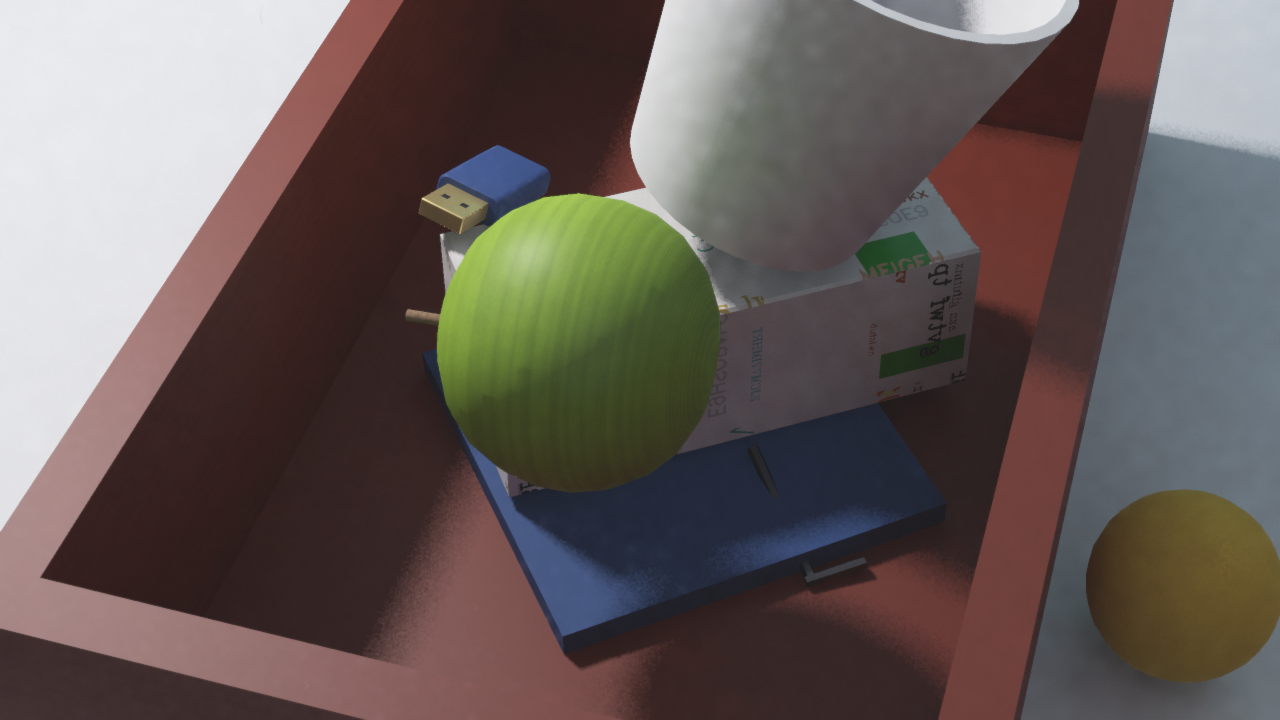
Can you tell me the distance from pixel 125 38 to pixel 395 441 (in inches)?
7.74

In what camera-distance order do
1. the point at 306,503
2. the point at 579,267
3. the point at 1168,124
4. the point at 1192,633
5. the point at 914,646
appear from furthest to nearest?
the point at 1168,124 → the point at 306,503 → the point at 914,646 → the point at 1192,633 → the point at 579,267

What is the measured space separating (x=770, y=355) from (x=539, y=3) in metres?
0.176

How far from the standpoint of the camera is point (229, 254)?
483 millimetres

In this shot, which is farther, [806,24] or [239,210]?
[239,210]

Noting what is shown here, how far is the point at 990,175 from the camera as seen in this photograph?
23.90 inches

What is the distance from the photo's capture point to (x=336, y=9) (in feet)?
2.203

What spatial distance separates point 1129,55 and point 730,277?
0.115 meters

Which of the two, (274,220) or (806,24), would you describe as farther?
(274,220)

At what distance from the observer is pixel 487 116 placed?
0.629 metres

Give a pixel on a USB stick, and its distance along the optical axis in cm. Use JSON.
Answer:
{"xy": [485, 190], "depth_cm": 51.9}

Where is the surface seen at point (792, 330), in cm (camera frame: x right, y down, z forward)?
(3.6, -0.7, 50.9)

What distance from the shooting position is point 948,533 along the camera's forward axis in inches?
20.33

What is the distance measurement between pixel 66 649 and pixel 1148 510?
23.0 centimetres

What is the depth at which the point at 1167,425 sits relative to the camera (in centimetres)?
54.4

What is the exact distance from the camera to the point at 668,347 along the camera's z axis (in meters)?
0.433

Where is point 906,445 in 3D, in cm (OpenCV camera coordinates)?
(6.5, 2.1, 52.7)

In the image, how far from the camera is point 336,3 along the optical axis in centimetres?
67.4
